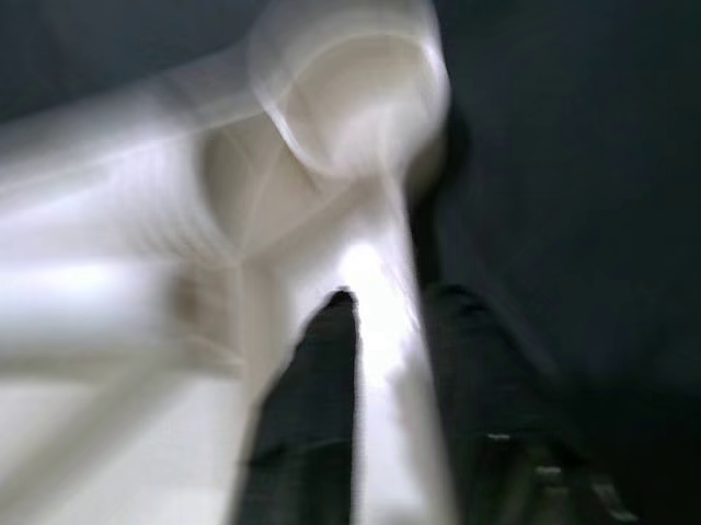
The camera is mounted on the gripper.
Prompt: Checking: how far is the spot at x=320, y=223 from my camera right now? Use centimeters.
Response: 14.6 cm

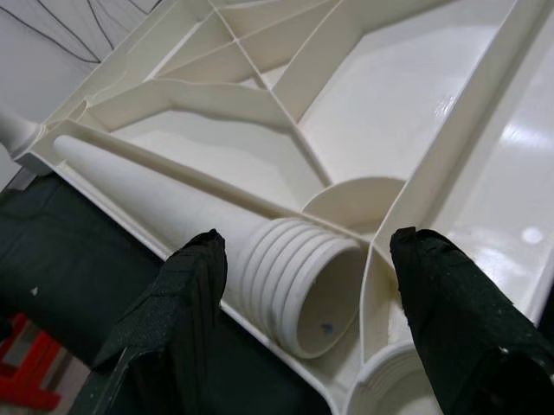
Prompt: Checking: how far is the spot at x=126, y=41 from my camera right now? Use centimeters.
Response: 41.8 cm

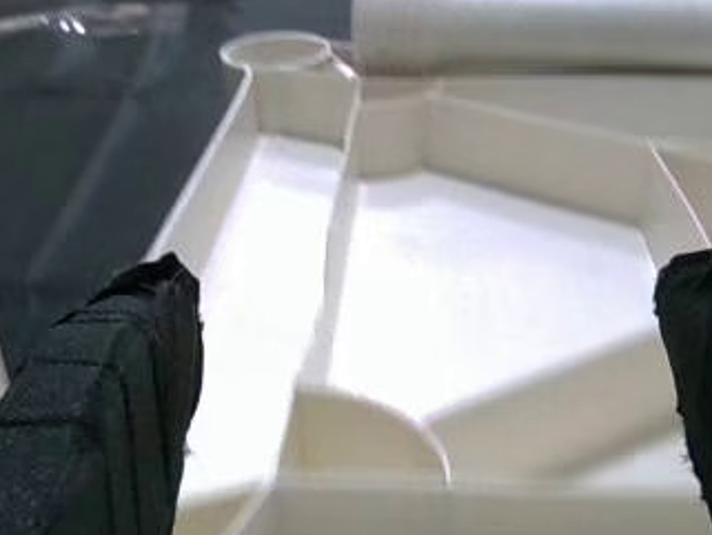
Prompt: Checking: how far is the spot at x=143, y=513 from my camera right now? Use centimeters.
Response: 8.3 cm

